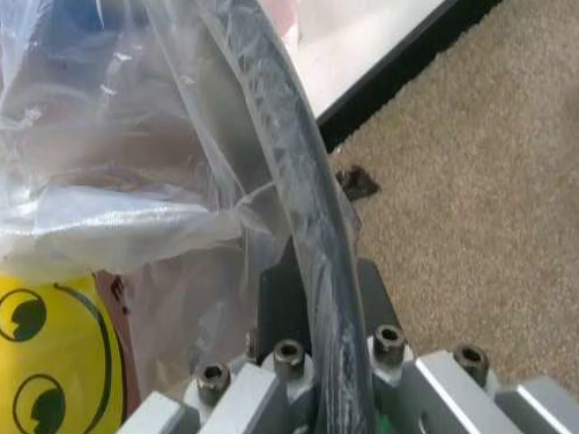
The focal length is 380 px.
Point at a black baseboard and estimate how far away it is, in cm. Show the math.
Pixel: (465, 7)
Edge pixels: (409, 35), (431, 60)
Size in the image = sqrt((431 - 409)**2 + (60 - 35)**2) = 33 px
Real size ~ 4.2 cm
Depth = focal length * real size / size in the image = 380 * 4.2 / 33 = 48.4 cm
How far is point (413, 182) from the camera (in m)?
0.449
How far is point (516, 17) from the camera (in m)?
0.435
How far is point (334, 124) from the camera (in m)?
0.500
